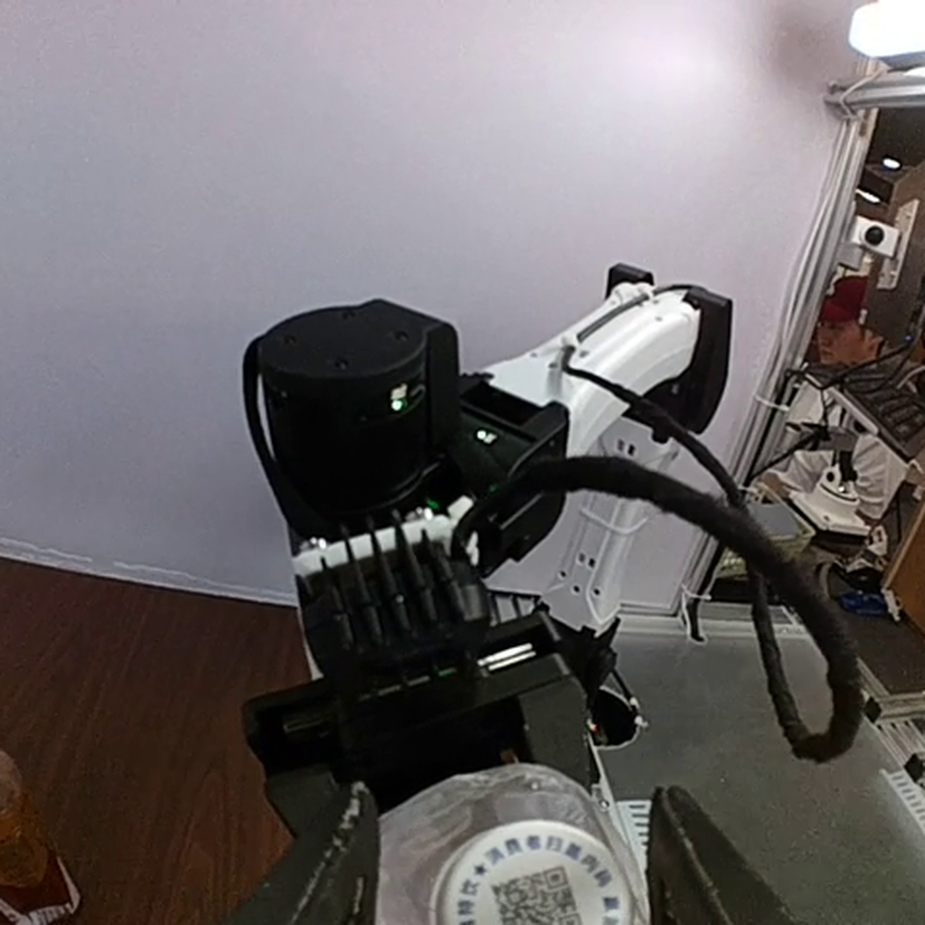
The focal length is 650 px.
How far is the cap @ <534, 868> laterally from where the fingertips are?
Answer: Right: 0.003 meters
What distance separates the cap @ <534, 868> from the camera?
(1) 0.042 meters
(2) 0.087 meters
Answer: (2)
